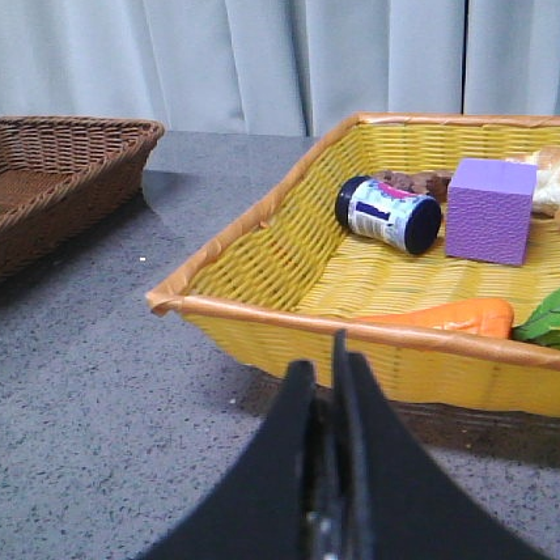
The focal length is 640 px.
**Question:** Was the camera aimed too far right to have the carrot at pixel [482, 317] centred?
**Answer:** no

**Question:** In a horizontally flipped print of this photo, which half, right or left, should you tell a friend to check for the purple block at pixel [491, 192]?
**Answer:** left

**Question:** Seen through the back of a slide of this image, which side holds the carrot at pixel [482, 317], left or right?
**Answer:** left

